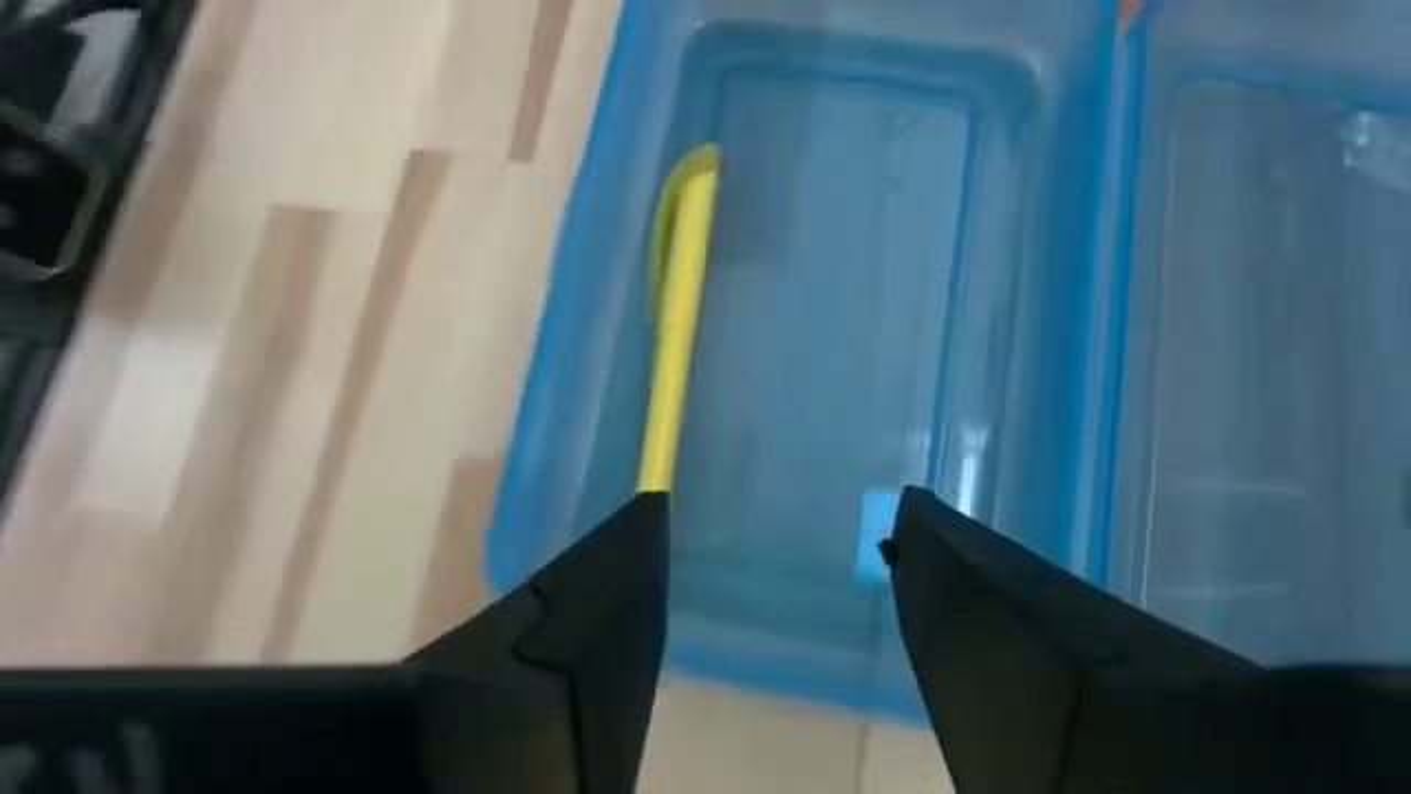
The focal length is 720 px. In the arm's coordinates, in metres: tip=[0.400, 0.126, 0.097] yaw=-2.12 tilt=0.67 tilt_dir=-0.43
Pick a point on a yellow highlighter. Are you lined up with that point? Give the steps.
Yellow highlighter: pixel (693, 184)
Spot straight below the gripper: (784, 570)
Error right in the picture ≈ -0.025 m
Error up in the picture ≈ 0.119 m
Picture right, in the arm's axes = (cos(yaw), sin(yaw)) = (cos(-2.12), sin(-2.12)) = (-0.522, -0.853)
Picture up, in the arm's axes = (-sin(yaw), cos(yaw)) = (0.853, -0.522)
Move = error right × picture right + error up × picture up = -0.025 × (-0.522, -0.853) + 0.119 × (0.853, -0.522) = (0.115, -0.041) m
New position = tip + move = (0.400, 0.126) + (0.115, -0.041) = (0.515, 0.085) m
Distance to move = √(0.115² + (-0.041)²) = 0.122 m
Lined up (within 0.02 m)? 0.122 ≥ 0.02, so no
